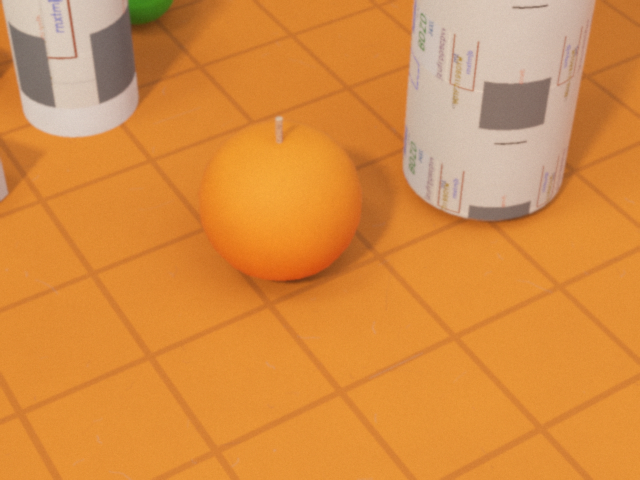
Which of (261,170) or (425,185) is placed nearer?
(261,170)

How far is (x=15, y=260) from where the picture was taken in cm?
48.0

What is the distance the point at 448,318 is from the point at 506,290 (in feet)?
0.089

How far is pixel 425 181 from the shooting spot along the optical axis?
492 millimetres

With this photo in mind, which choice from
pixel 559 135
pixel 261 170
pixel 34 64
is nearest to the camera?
pixel 261 170

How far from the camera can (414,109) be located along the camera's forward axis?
48.0 centimetres

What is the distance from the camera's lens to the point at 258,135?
44.9 cm

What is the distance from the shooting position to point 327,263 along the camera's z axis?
1.497 feet

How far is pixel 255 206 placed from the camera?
0.435m

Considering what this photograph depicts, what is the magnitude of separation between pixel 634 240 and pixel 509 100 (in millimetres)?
85

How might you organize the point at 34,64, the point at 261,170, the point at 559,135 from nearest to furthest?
1. the point at 261,170
2. the point at 559,135
3. the point at 34,64

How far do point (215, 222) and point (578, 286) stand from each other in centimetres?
13.9

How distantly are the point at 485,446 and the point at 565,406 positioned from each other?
3.4cm

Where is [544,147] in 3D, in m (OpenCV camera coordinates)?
(0.085, -0.035, 0.472)

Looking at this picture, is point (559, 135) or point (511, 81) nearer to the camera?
point (511, 81)

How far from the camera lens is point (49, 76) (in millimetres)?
514

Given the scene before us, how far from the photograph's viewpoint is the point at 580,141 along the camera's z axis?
1.758 ft

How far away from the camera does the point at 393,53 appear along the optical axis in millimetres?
582

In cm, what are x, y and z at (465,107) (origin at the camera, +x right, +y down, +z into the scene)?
(5.3, -4.8, 45.6)

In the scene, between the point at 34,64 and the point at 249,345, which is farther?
the point at 34,64

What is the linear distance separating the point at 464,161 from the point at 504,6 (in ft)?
0.230

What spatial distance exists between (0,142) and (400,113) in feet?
0.566

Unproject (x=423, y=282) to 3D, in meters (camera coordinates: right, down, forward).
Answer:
(0.039, 0.016, 0.473)
